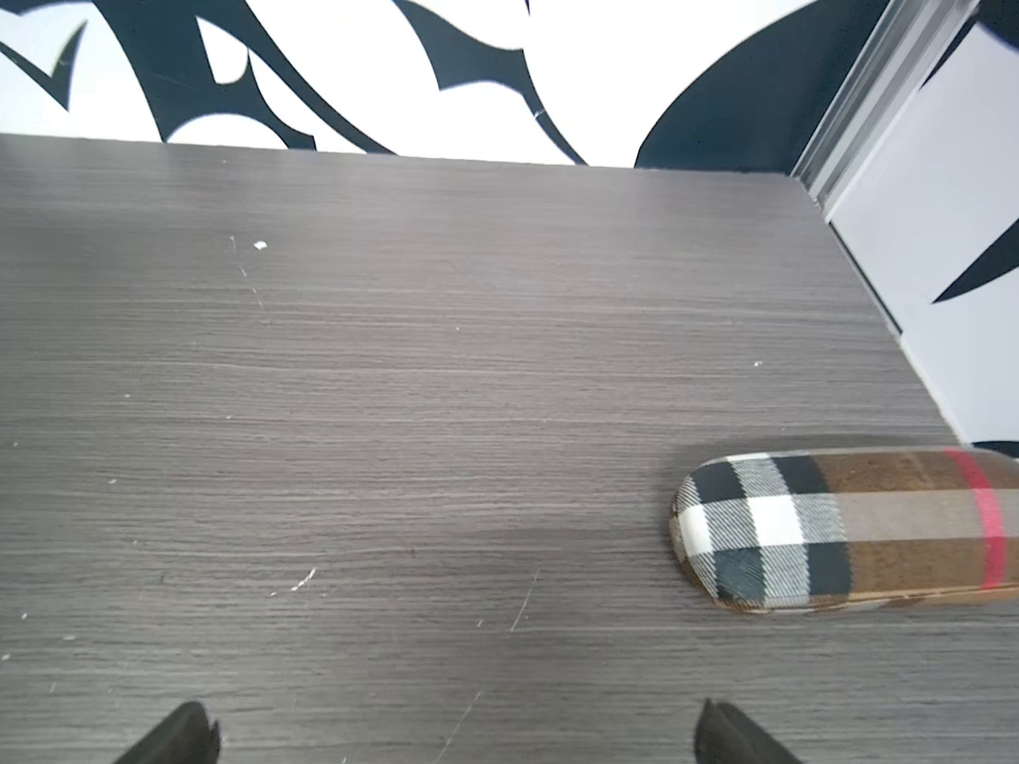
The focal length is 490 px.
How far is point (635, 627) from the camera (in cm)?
19.7
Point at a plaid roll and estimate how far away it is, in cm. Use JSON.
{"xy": [895, 524], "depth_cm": 18.6}
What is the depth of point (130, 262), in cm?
30.7
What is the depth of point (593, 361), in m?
0.274
